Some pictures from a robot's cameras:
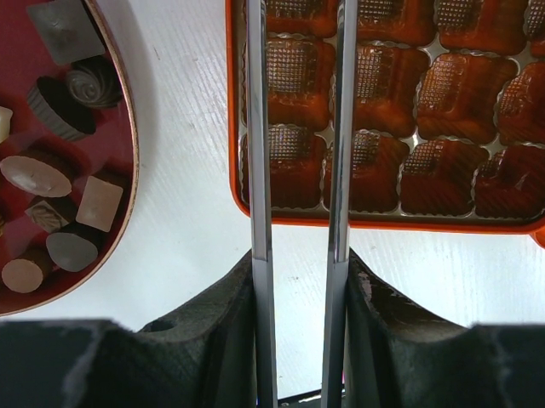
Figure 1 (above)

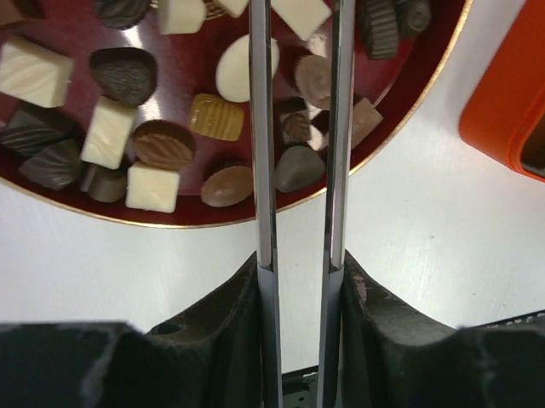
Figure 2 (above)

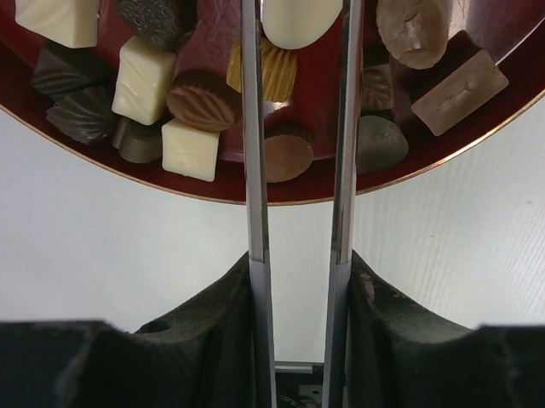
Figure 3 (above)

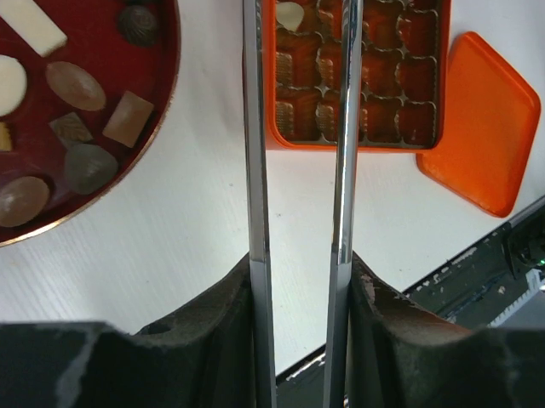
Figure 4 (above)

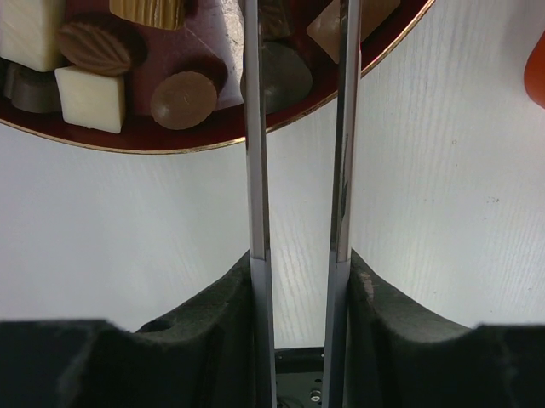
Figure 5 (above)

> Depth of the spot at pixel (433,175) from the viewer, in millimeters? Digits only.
212
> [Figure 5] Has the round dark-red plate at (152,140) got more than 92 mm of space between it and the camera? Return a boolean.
true
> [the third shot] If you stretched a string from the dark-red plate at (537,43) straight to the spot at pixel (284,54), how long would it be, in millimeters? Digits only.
102
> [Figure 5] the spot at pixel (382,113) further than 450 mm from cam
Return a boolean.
false
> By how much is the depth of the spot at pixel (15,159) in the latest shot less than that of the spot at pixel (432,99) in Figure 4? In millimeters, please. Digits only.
114
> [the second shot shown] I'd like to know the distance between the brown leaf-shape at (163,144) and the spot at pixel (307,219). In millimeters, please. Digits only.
120
